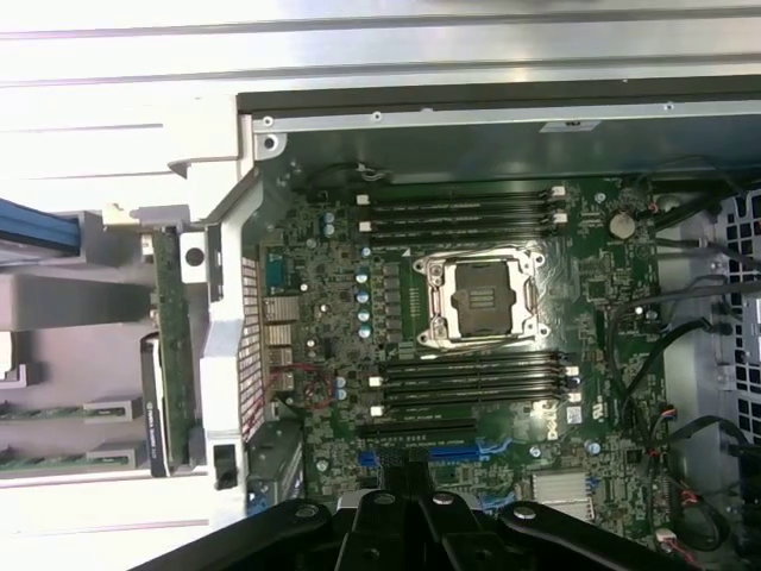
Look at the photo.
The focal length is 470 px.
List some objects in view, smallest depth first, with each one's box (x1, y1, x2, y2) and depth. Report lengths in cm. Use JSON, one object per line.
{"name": "blue plastic part", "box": [246, 496, 269, 516], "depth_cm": 24.1}
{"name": "blue plastic part", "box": [0, 199, 81, 251], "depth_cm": 28.7}
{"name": "black cable", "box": [304, 162, 388, 190], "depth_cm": 32.5}
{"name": "black cable", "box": [655, 238, 761, 272], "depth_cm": 34.2}
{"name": "black cable", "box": [621, 318, 712, 419], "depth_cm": 35.1}
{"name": "blue plastic part", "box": [480, 491, 517, 512], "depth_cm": 35.3}
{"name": "blue plastic part", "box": [358, 438, 512, 468], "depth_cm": 35.4}
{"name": "black memory slot", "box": [357, 419, 477, 439], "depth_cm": 35.6}
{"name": "black cable", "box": [605, 281, 761, 445], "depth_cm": 35.7}
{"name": "green motherboard", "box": [246, 178, 658, 541], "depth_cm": 35.9}
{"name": "black memory slot", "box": [383, 368, 565, 395], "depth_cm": 36.0}
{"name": "black cable", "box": [662, 415, 749, 445], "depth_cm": 36.1}
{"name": "black memory slot", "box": [384, 383, 561, 409], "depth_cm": 36.1}
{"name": "black memory slot", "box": [372, 212, 549, 233], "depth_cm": 36.2}

